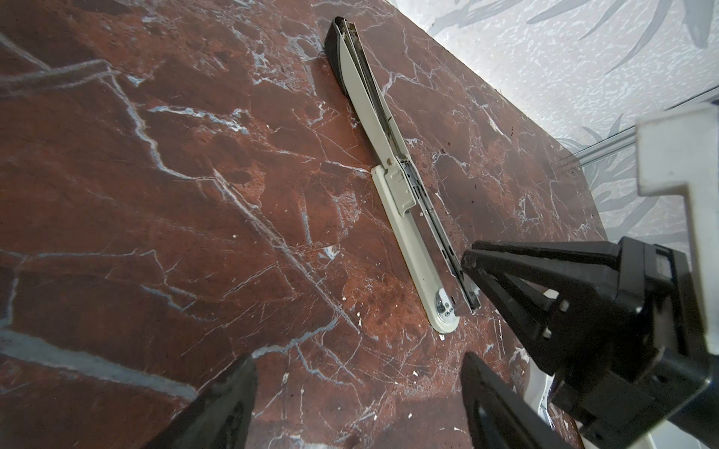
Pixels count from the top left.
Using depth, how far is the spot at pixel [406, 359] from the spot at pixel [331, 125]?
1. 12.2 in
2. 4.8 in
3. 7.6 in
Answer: 3.
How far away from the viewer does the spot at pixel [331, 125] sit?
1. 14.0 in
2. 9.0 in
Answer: 2.
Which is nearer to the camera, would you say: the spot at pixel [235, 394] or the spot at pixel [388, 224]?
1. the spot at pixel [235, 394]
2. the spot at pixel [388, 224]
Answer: 1.
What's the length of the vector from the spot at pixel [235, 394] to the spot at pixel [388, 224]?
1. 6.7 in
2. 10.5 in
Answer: 1.
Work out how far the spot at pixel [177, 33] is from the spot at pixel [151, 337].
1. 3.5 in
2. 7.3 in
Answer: 2.
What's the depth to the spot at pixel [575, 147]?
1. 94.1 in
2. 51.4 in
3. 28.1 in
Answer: 3.
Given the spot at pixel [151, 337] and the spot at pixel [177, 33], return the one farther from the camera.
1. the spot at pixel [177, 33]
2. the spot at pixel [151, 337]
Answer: 1.
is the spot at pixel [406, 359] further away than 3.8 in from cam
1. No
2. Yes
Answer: 2.
